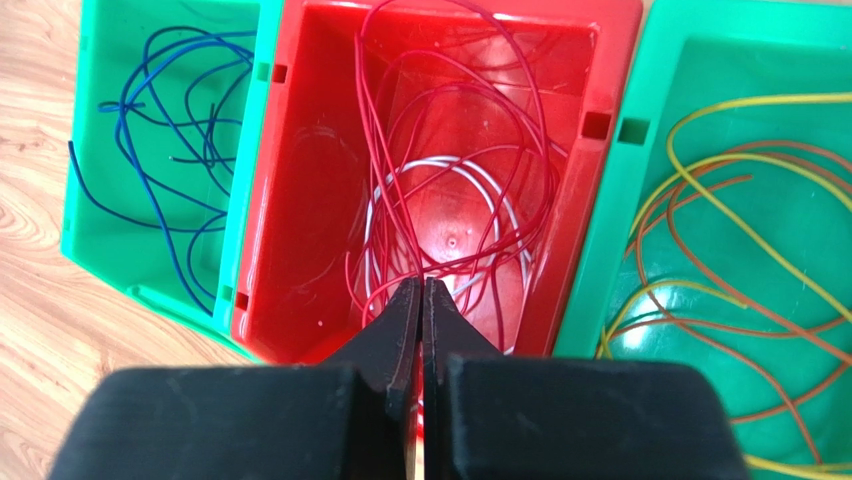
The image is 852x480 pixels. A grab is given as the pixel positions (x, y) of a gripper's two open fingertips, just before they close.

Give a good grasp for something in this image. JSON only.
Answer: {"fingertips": [[701, 318], [727, 254]]}

